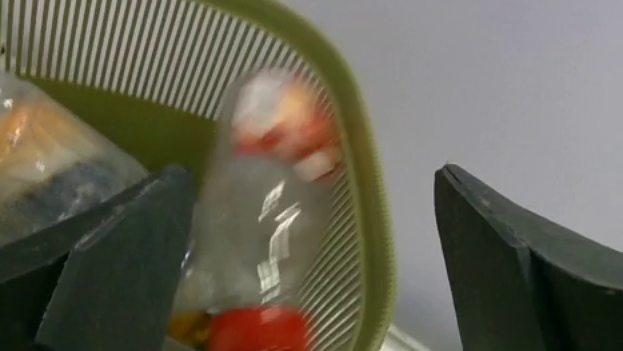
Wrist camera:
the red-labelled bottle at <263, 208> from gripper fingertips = 14.4cm
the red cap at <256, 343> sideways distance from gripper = 2.9cm to the left
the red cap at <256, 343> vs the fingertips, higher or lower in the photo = lower
